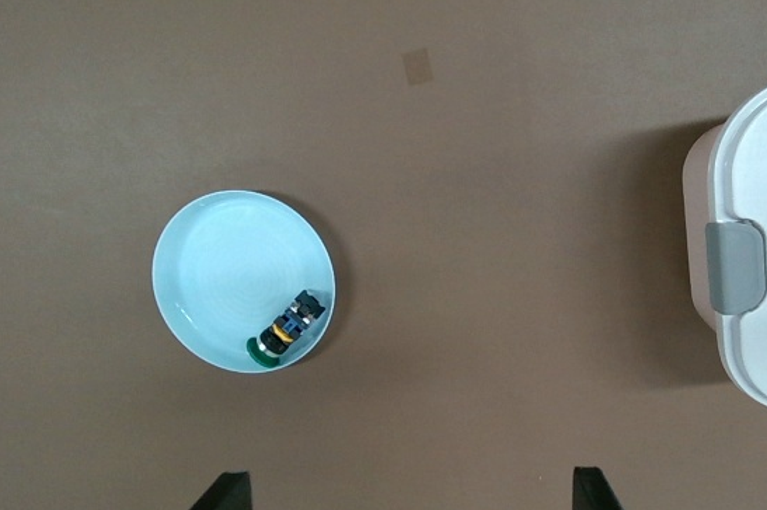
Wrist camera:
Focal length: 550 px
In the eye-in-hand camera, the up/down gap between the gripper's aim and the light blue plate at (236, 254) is 5 centimetres up.
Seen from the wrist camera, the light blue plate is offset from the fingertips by 20 centimetres to the left.
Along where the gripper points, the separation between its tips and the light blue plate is 38 centimetres.
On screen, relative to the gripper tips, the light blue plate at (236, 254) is higher.
